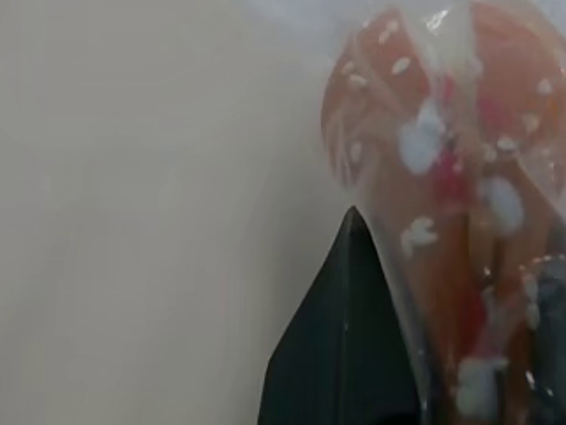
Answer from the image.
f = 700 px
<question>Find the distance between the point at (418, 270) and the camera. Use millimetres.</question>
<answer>From where the picture was taken, the point at (418, 270) is about 67 mm away.</answer>
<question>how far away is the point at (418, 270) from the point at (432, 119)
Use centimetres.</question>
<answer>Taking depth into account, the point at (432, 119) and the point at (418, 270) are 1.7 cm apart.</answer>
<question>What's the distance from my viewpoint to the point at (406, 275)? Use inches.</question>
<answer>The point at (406, 275) sits 2.7 in from the camera.</answer>
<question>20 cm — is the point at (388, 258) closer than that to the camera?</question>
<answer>yes</answer>
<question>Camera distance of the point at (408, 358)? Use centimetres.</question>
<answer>The distance between the lens and the point at (408, 358) is 6.5 cm.</answer>
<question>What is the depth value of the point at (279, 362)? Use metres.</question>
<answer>The depth of the point at (279, 362) is 0.067 m.</answer>
